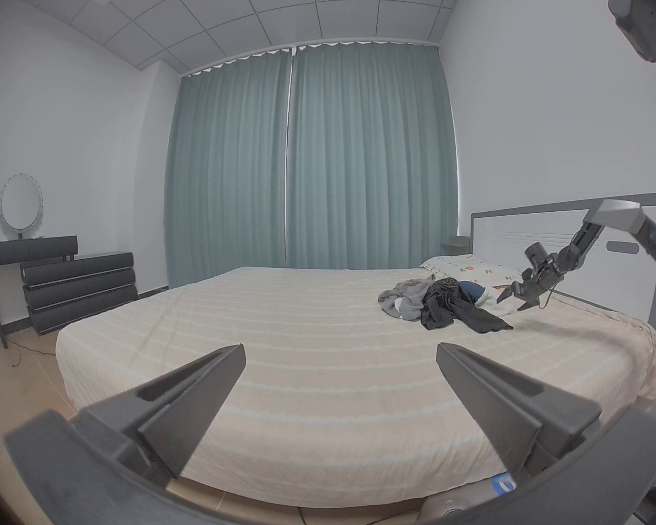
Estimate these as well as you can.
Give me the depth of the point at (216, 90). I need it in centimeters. Approx. 186.3 cm.
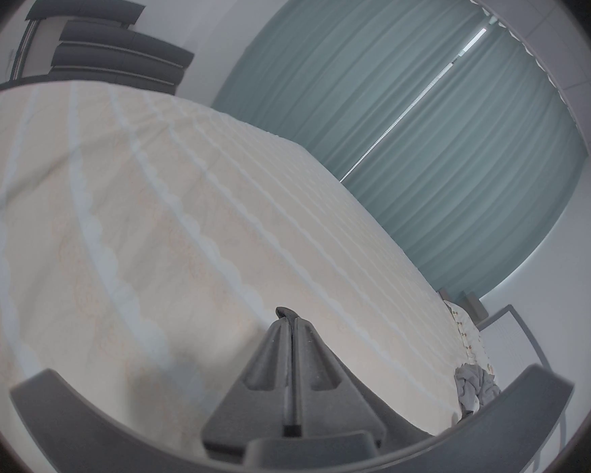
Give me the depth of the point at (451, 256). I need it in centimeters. Approx. 114.9 cm.
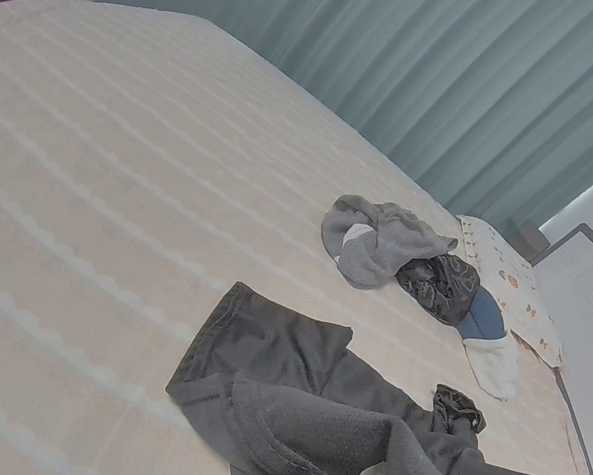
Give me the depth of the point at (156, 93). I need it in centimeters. Approx. 60.2 cm.
